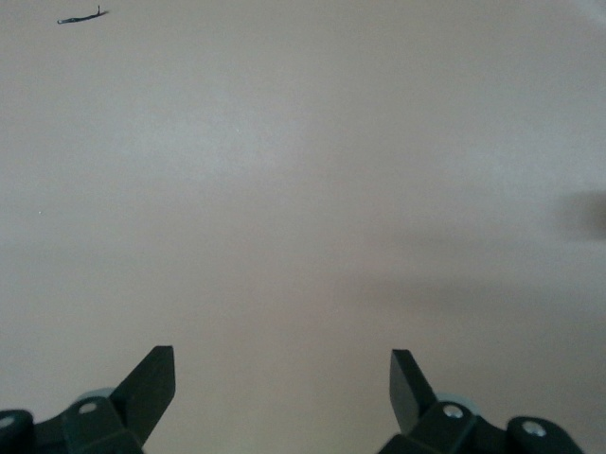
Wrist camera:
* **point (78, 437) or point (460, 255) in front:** point (78, 437)
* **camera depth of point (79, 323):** 67.0 centimeters
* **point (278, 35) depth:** 58.7 centimeters
